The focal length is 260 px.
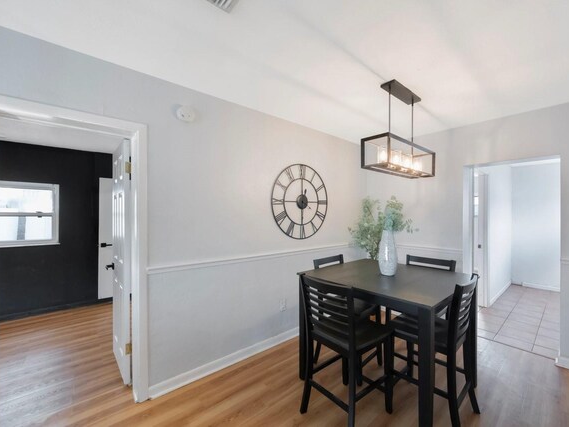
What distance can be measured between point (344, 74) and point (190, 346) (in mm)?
2594

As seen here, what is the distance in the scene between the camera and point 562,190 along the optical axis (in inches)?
94.3

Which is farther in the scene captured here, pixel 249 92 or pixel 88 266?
pixel 88 266

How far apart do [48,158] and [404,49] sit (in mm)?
4906

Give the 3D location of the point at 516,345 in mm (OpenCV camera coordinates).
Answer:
(2519, 1432, 2675)

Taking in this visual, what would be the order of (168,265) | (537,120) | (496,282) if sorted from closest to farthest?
(168,265) → (537,120) → (496,282)

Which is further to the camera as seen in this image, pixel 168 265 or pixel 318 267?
pixel 318 267

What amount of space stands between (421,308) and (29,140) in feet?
16.5

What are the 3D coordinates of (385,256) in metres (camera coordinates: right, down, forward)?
(0.88, 0.37, 2.19)

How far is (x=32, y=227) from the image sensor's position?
392 centimetres

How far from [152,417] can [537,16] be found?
11.3ft

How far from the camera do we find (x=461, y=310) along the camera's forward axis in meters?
1.61

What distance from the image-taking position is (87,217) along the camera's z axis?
168 inches

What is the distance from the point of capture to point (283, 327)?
115 inches

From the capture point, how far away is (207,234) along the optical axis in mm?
2362

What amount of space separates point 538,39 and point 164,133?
265 centimetres

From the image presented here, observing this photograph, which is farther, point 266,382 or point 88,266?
point 88,266

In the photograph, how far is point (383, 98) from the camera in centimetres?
240

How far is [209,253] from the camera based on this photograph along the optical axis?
237 cm

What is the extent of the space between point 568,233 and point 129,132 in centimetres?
396

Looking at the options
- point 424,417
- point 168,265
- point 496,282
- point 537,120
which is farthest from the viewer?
point 496,282

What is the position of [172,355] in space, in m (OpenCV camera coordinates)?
(-0.92, 1.17, 2.15)

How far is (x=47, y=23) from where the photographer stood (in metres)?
1.51
